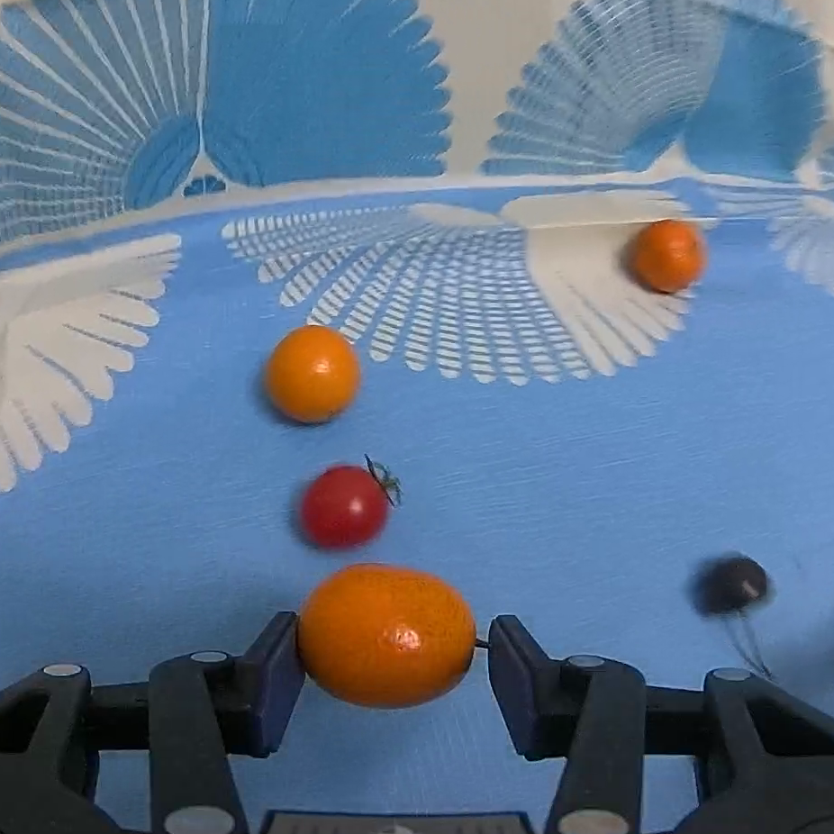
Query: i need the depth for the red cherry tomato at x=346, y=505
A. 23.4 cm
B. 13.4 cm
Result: A. 23.4 cm
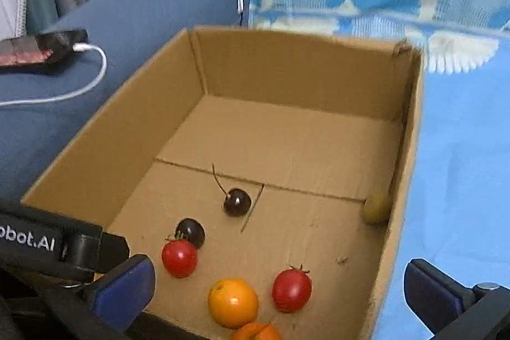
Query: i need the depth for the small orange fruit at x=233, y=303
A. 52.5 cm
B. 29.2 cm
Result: B. 29.2 cm
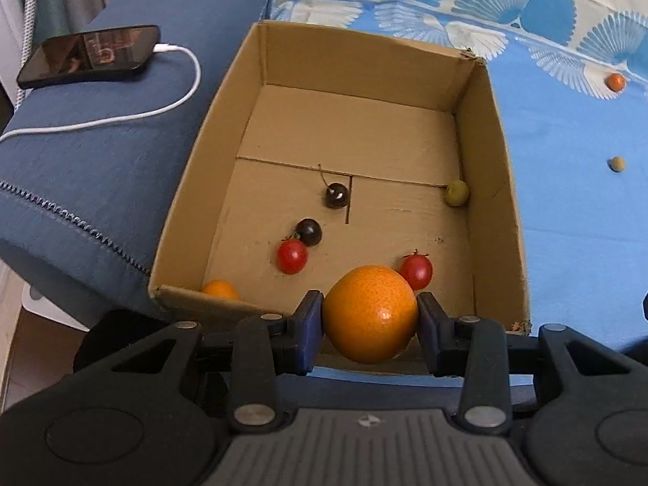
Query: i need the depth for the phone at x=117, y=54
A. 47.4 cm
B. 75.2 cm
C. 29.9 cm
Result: C. 29.9 cm
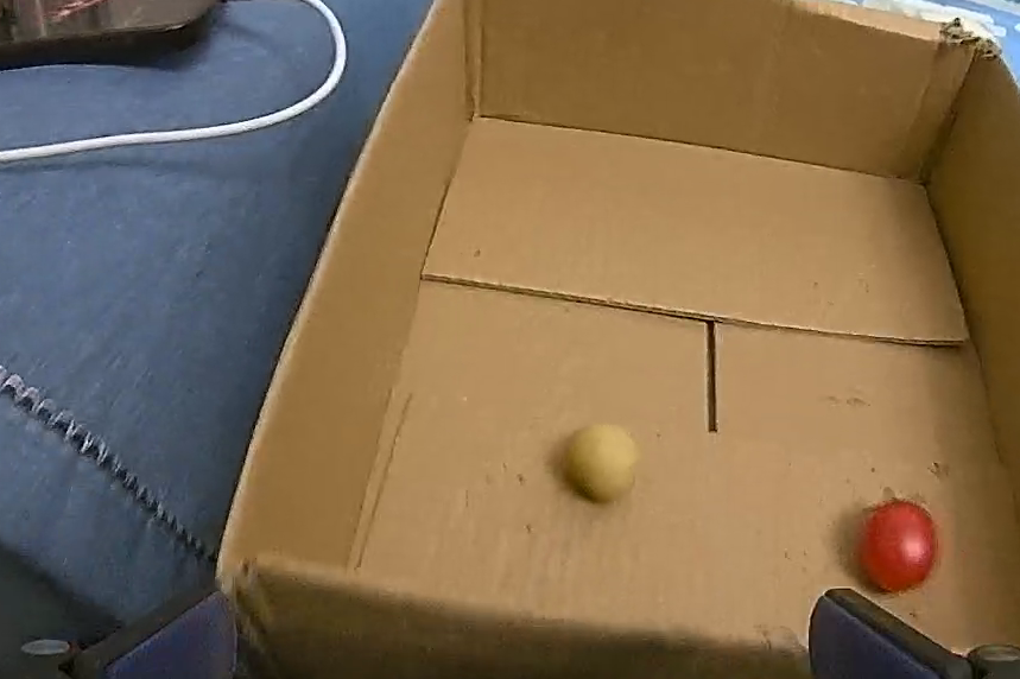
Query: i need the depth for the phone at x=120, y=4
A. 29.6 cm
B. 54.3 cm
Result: A. 29.6 cm
